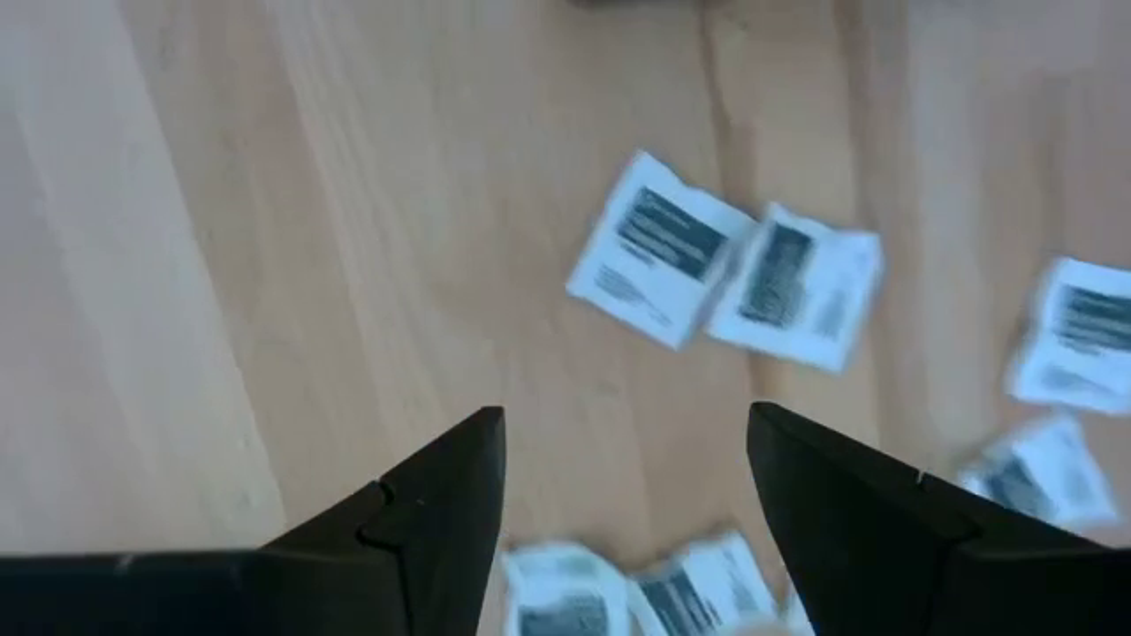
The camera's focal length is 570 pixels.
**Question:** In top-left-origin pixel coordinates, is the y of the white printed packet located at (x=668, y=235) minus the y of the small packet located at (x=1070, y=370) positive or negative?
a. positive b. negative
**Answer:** b. negative

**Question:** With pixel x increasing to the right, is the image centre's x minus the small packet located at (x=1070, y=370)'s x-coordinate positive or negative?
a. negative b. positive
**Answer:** a. negative

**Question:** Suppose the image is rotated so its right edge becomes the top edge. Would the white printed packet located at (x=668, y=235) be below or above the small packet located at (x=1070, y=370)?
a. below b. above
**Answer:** a. below

